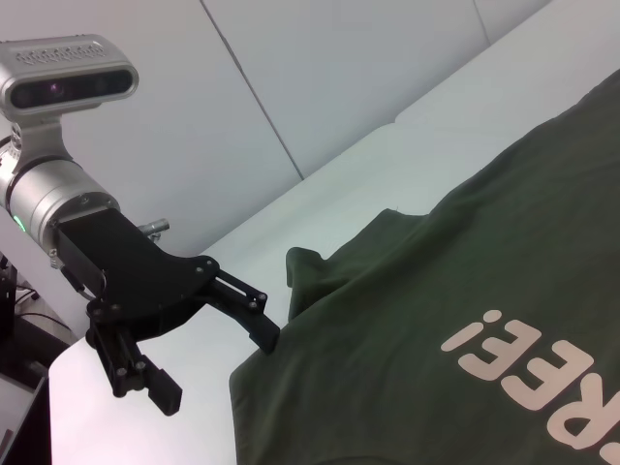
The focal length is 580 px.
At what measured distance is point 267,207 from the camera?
0.859 m

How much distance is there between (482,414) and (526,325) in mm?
78

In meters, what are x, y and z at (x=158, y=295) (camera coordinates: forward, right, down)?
(0.342, -0.091, 0.036)

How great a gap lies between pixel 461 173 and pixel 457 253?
0.496 feet

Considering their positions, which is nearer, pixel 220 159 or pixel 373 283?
pixel 373 283

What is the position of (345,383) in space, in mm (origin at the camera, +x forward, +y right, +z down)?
(459, 23, 116)

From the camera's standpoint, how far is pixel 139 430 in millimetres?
552

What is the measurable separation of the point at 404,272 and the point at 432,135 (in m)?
0.309

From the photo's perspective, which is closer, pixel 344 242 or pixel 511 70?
pixel 344 242

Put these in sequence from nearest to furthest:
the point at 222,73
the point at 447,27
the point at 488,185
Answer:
the point at 488,185, the point at 222,73, the point at 447,27

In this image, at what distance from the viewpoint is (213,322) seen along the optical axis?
65.2 centimetres

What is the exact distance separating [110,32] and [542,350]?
2.064ft

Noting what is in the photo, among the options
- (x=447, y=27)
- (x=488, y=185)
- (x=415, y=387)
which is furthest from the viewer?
(x=447, y=27)

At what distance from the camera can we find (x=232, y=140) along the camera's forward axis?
33.24 inches

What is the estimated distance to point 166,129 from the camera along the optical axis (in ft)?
2.639

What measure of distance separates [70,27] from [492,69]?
57.0 cm

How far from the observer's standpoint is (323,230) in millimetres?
702

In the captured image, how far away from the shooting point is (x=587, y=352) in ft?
1.218

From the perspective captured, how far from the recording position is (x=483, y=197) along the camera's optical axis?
22.65 inches

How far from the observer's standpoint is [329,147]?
0.900m

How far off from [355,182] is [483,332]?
1.235ft

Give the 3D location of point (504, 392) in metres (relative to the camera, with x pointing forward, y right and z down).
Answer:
(0.379, 0.120, 0.101)

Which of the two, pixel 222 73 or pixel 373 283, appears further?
pixel 222 73
